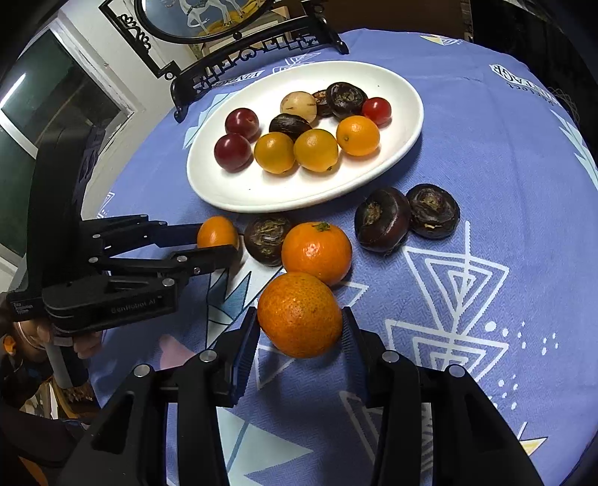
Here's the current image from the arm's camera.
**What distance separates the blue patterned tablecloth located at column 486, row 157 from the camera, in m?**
0.144

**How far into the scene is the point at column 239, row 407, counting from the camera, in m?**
0.134

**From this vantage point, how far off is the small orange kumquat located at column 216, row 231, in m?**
0.169

